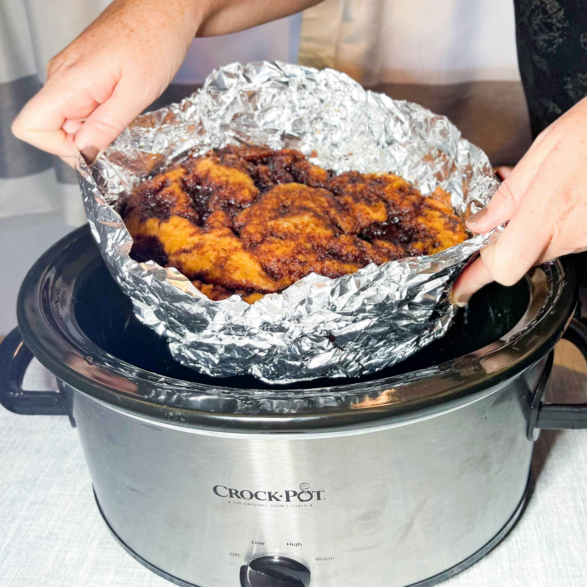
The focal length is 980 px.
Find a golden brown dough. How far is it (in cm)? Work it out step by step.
Position in the image: (278, 221)
Edges: (124, 219), (462, 221)
Size in the image = sqrt((462 - 124)**2 + (221 - 219)**2) = 338 px
True size ~ 22.9 cm
Distance = focal length * true size / size in the image = 980 * 22.9 / 338 = 66.4 cm
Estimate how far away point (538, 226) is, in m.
0.565
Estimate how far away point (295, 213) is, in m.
0.658
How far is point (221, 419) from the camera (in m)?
0.525
